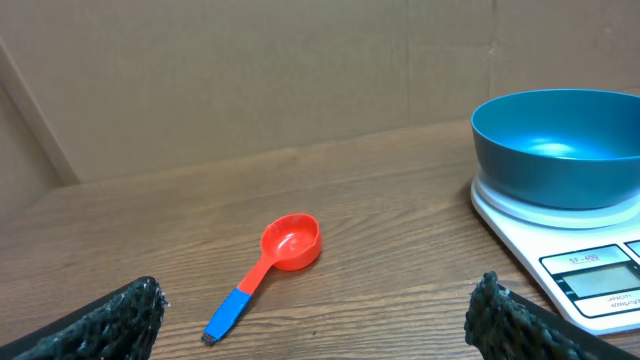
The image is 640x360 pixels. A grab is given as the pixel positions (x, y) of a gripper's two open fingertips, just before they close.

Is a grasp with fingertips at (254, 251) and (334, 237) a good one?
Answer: Yes

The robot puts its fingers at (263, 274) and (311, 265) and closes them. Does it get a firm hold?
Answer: No

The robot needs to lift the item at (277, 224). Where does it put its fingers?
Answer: [[258, 253], [328, 264]]

